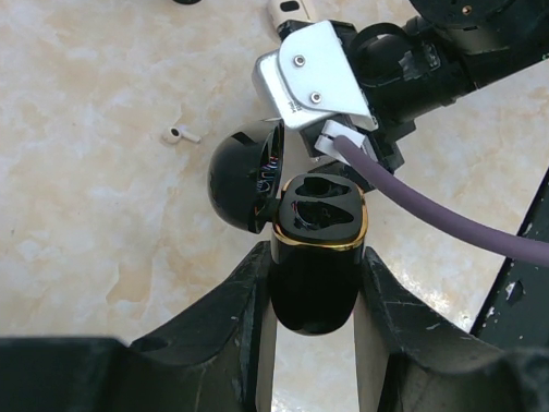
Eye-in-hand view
Question: In this picture, how far from the camera is the open black charging case at pixel (313, 289) in m?
Answer: 0.106 metres.

Question: Taking depth into account, what's the distance between the open black charging case at pixel (313, 289) and point (210, 76) in m?
Answer: 0.364 metres.

Question: What is the depth value of point (210, 76) in m?
Answer: 0.437 metres.

Question: What's the spatial distance between point (169, 137) and point (430, 380) in m?
Answer: 0.379 metres.

Question: I need the actual distance from point (206, 117) to point (273, 173), not the on-screen one. [m]
Answer: 0.324 metres.

Question: Who is nearer to the camera, point (273, 173) or point (206, 117)?
Answer: Point (273, 173).

